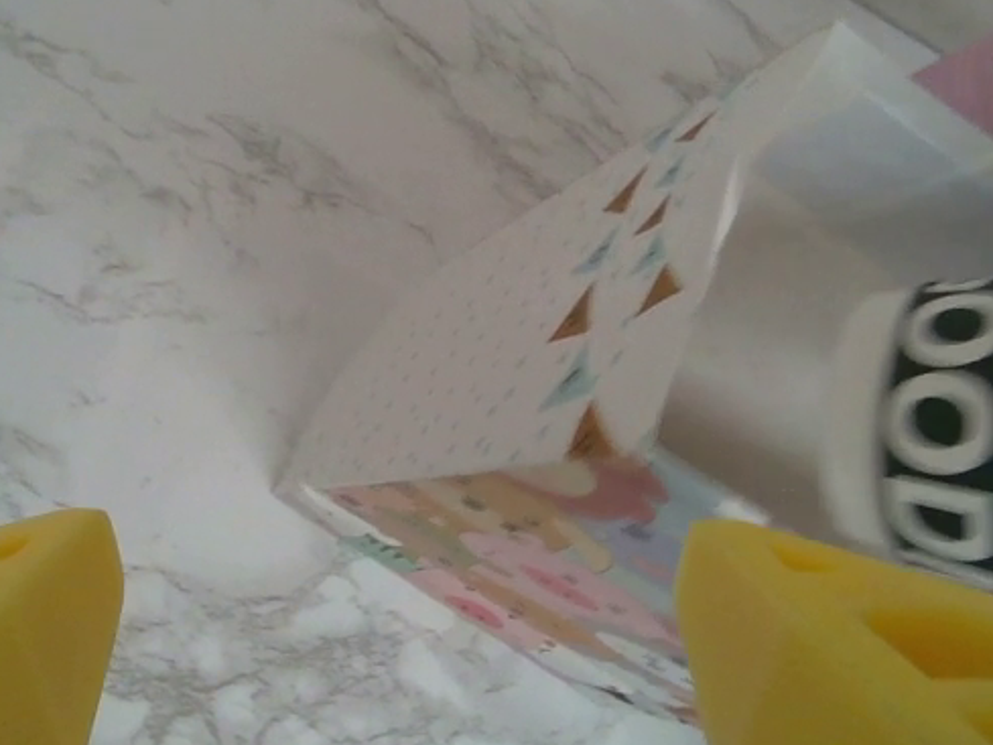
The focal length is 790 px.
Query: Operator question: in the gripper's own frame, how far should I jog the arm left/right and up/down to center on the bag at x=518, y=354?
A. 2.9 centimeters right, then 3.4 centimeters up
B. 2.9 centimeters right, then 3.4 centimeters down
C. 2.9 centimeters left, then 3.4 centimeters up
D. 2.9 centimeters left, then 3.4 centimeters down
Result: B
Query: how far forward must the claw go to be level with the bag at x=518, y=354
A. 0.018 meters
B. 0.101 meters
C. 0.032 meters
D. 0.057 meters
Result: B
